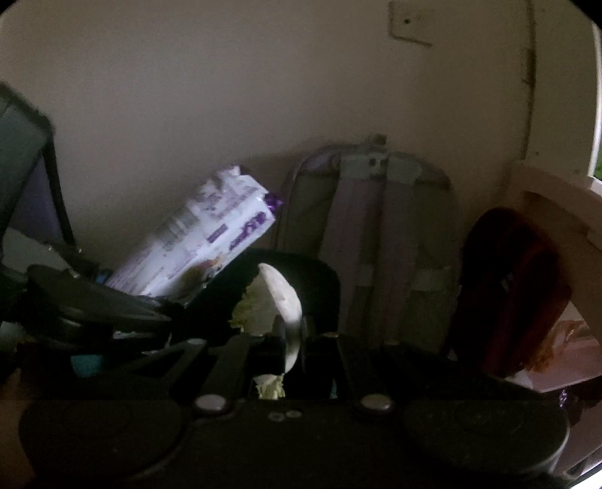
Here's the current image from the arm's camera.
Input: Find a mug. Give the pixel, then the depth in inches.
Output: Not in frame
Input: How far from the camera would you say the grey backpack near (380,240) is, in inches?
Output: 16.9
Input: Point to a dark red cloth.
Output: (507,289)
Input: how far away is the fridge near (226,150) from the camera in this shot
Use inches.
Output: Not in frame
